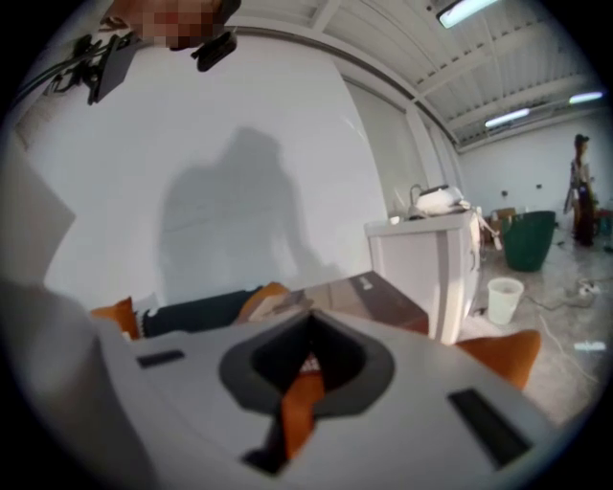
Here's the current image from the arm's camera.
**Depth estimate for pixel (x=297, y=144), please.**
about 67.7 centimeters

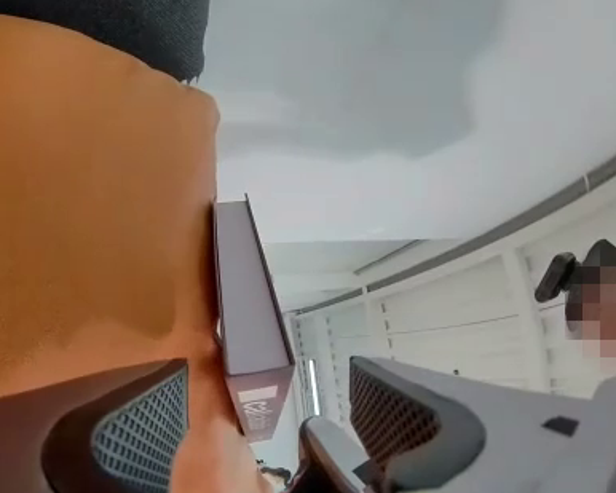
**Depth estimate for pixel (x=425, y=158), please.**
about 74.5 centimeters

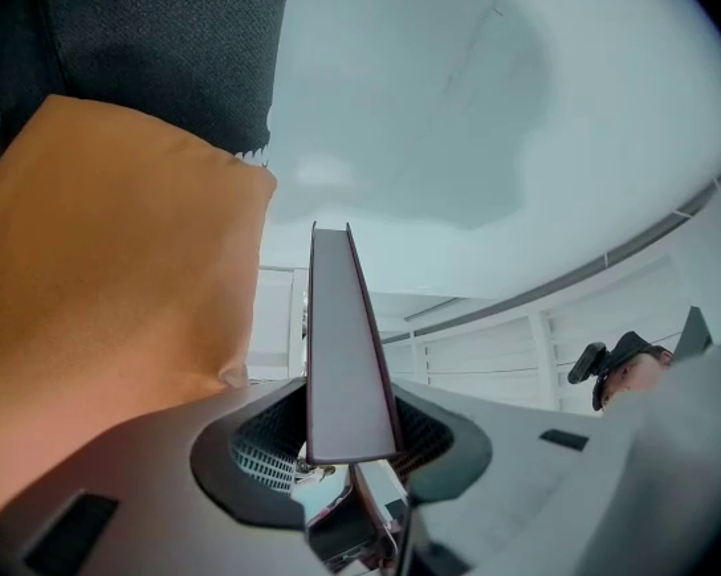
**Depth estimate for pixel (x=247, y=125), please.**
about 22.4 centimeters

